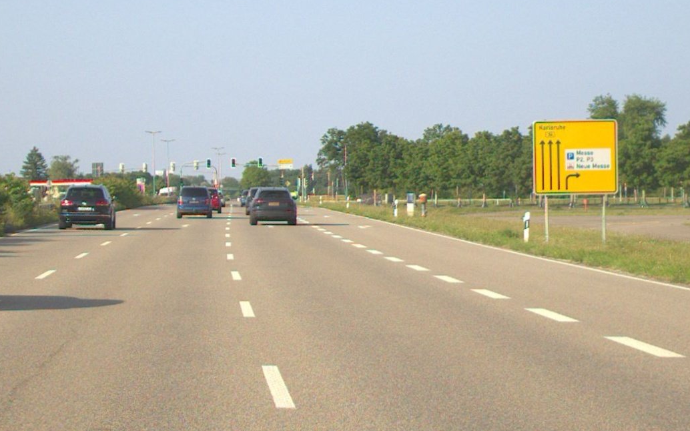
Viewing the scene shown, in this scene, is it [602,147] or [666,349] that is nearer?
[666,349]

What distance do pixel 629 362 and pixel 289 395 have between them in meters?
4.58

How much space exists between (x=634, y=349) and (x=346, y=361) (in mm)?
3570

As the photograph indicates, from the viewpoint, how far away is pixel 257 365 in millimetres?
20037

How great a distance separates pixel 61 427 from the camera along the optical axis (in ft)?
48.8

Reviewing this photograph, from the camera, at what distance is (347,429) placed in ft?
48.8

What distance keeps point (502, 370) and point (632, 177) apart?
161 ft

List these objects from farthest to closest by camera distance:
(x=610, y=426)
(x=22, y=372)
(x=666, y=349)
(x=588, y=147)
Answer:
(x=588, y=147), (x=666, y=349), (x=22, y=372), (x=610, y=426)

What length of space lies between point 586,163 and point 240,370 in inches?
1956

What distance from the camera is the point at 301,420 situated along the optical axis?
50.6 ft

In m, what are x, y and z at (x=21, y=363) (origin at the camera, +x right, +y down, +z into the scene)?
(-2.83, 1.29, 19.96)

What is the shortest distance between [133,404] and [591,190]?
52.8 meters

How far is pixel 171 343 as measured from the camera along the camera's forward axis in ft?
75.6

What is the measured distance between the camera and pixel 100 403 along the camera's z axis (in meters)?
16.6

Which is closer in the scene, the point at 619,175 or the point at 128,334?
the point at 128,334

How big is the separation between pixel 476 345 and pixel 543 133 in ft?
151

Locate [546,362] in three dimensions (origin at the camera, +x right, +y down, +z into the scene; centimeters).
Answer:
(182, 132, 2072)

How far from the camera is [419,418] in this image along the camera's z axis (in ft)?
51.7

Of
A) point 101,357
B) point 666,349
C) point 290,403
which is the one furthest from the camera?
point 666,349

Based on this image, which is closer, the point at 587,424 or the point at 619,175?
the point at 587,424

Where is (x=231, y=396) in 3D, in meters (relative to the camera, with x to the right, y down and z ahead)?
(-0.85, 1.35, 17.17)

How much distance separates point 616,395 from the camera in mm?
17679

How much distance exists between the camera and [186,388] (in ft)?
58.7
